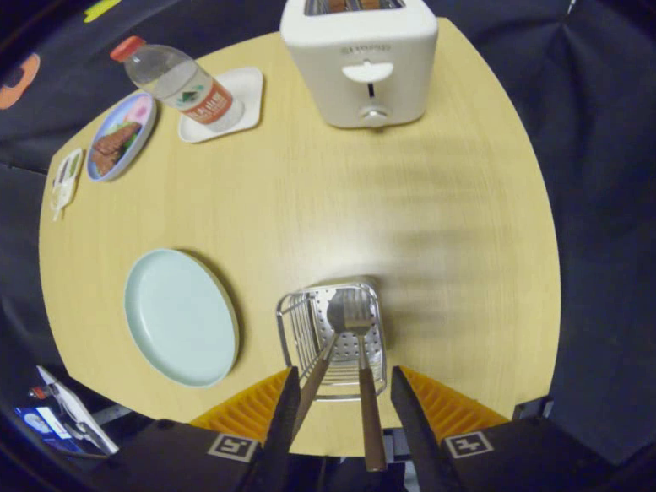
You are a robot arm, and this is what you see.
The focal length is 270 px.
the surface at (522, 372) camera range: 9.0in
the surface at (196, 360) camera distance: 12.0in
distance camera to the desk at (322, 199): 11.8in
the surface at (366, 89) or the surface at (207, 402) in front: The surface at (366, 89)
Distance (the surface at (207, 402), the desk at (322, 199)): 14.4in
